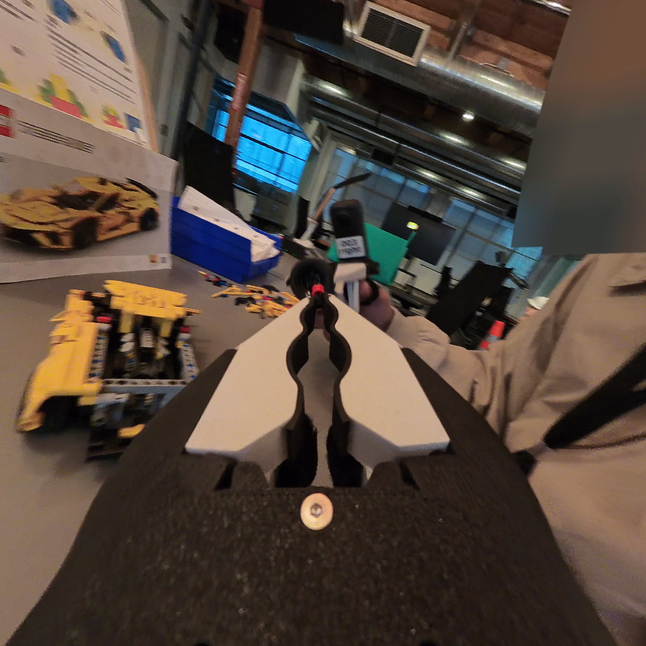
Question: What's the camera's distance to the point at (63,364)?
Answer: 7.0 inches

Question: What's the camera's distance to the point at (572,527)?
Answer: 7.7 inches

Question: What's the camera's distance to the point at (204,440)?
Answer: 2.6 inches

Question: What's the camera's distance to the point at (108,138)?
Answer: 13.7 inches

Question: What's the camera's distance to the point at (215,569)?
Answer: 1.7 inches

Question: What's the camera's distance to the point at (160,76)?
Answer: 158.0 inches

